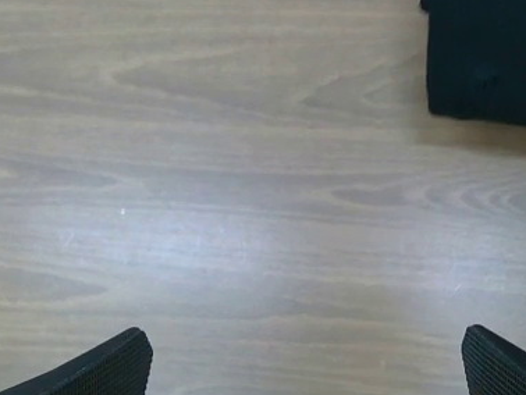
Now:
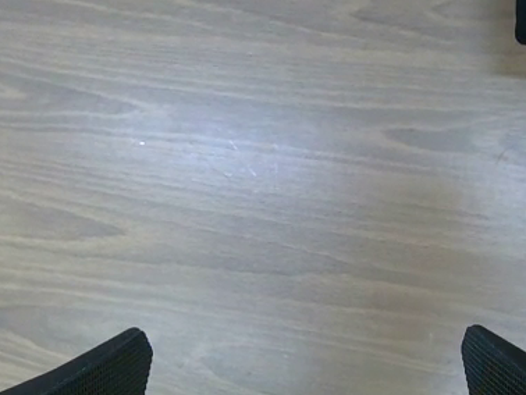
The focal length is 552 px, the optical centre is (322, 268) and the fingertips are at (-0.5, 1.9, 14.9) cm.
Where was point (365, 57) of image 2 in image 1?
[312, 134]
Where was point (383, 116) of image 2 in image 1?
[330, 180]
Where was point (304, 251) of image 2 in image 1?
[267, 296]
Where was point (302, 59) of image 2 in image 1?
[261, 137]
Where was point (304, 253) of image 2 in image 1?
[268, 298]
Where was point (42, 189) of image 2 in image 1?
[29, 256]
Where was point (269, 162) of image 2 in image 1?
[235, 221]
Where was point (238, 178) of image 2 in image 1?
[209, 237]
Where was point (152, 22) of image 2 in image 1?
[132, 112]
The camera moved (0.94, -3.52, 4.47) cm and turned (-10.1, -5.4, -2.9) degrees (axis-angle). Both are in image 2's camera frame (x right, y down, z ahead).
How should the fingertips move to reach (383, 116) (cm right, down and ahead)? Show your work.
Match in image 1: (330, 180)
Lens distortion: small
Without the rotation = (330, 180) rotated by (10.1, 5.4, 2.9) degrees = (391, 77)
Disparity in y = 77 - 116 = -39 px
Pixels from centre = 77 - 268 = -191 px
Depth = (focal length × move down - pixels from centre × move ahead) / disparity = (552 × (-3.52) - (-191) × 4.47) / (-39) = (-1943.04 - (-853.77)) / (-39) = -1089.27 / (-39) = 27.9 cm
Right of the camera = (x - centre x) × depth / focal length = (383 - 322) × 27.9 / 552 = 3.1 cm
Down from the camera = (y - centre y) × depth / focal length = (116 - 268) × 27.9 / 552 = -7.7 cm
Offset = (right, down, depth) - fingertips = (3.1, -7.7, 27.9) - (-0.5, 1.9, 14.9) = (3.6, -9.6, 13.0) cm
Would closing now pinch that exact spot? no
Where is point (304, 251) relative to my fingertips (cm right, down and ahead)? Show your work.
Match in image 1: (267, 296)
Lens distortion: small
Without the rotation = (267, 296) rotated by (10.1, 5.4, 2.9) degrees = (320, 197)
Disparity in y = 197 - 251 = -54 px
Pixels from centre = 197 - 268 = -71 px
Depth = (focal length × move down - pixels from centre × move ahead) / disparity = (552 × (-3.52) - (-71) × 4.47) / (-54) = (-1943.04 - (-317.37)) / (-54) = -1625.67 / (-54) = 30.1 cm
Right of the camera = (x - centre x) × depth / focal length = (304 - 322) × 30.1 / 552 = -1.0 cm
Down from the camera = (y - centre y) × depth / focal length = (251 - 268) × 30.1 / 552 = -0.9 cm
Offset = (right, down, depth) - fingertips = (-1.0, -0.9, 30.1) - (-0.5, 1.9, 14.9) = (-0.5, -2.8, 15.2) cm
Would closing now pinch that exact spot? no
